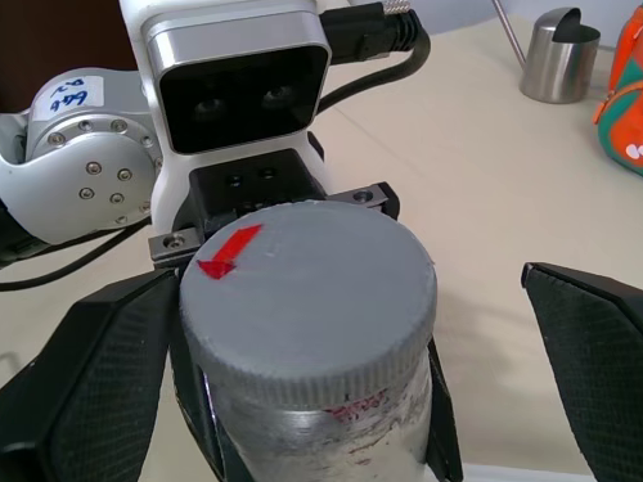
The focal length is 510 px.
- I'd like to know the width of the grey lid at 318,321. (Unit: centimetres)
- 4.4 cm
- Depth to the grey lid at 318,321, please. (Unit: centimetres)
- 8.3 cm
